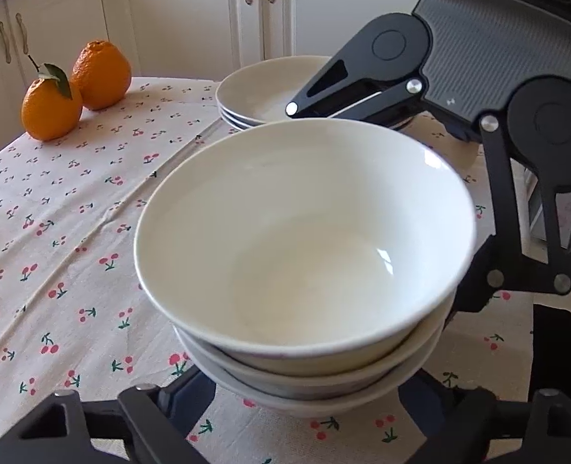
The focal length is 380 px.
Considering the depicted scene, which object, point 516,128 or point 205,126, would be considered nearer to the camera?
point 516,128

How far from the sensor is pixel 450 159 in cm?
31.3

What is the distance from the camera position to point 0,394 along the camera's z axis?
0.518 ft

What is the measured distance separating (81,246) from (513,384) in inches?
11.29

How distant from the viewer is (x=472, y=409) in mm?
76

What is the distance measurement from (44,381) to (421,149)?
220 millimetres

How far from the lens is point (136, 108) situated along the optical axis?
16.59 inches

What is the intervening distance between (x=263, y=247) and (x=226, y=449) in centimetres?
9.1

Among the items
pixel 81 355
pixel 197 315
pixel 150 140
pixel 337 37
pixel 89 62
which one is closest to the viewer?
pixel 197 315

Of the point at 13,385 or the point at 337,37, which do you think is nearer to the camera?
the point at 13,385

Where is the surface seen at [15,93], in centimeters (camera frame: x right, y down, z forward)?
(-82.5, -45.2, 87.7)

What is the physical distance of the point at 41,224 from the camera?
0.871ft

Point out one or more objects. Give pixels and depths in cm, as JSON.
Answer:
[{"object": "cherry-print tablecloth", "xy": [35, 252], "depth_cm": 24.3}]

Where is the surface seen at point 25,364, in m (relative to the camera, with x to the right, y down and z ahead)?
(-0.156, 0.072, 0.174)

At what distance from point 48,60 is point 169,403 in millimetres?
1281

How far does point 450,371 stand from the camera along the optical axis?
0.545ft

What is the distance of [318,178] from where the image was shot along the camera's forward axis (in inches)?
6.18

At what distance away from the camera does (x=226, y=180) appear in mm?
151
